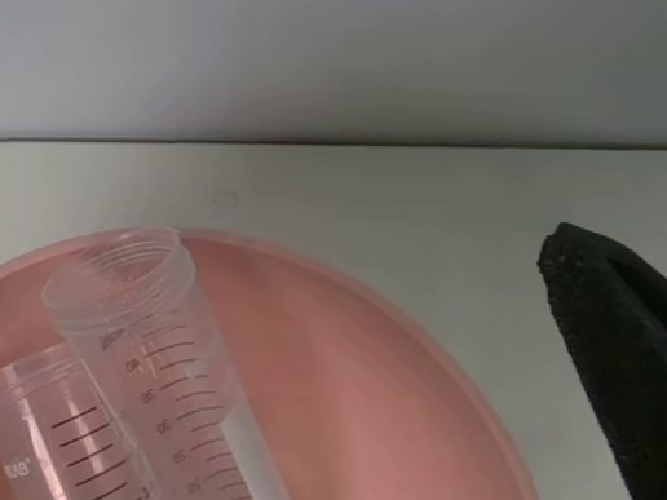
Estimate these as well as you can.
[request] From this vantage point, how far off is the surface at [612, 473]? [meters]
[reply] around 0.257 m
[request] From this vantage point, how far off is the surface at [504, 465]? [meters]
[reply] around 0.175 m
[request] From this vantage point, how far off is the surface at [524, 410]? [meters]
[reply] around 0.260 m
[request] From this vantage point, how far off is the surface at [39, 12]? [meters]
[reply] around 0.207 m
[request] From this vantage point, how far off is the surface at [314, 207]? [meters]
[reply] around 0.274 m
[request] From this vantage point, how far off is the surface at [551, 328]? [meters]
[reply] around 0.272 m
